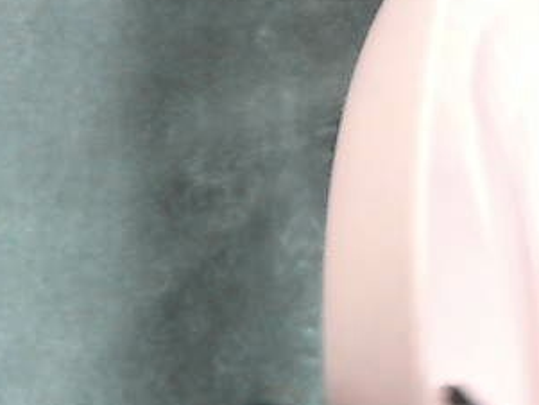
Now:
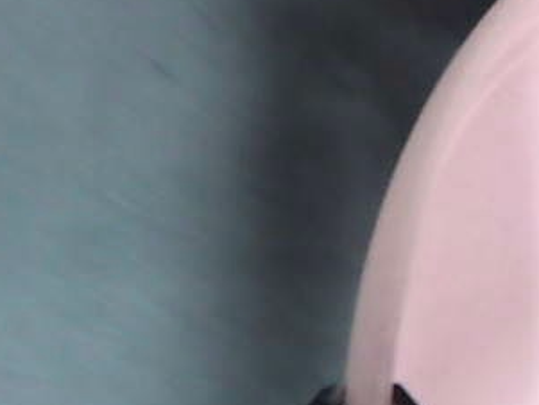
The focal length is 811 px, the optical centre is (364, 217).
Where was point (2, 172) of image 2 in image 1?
out of view
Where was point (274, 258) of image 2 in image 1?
out of view
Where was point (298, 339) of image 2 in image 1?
out of view
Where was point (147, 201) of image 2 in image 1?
out of view
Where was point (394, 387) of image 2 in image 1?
on the gripper
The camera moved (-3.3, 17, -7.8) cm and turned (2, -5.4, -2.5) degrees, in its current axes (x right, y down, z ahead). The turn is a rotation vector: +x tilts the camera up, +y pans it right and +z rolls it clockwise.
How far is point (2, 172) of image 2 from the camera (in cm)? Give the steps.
In image 1: out of view, so can't triangulate
Depth by eye ≈ 32.2 cm
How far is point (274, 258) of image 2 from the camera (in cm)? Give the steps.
In image 1: out of view, so can't triangulate
Depth by eye ≈ 32.7 cm
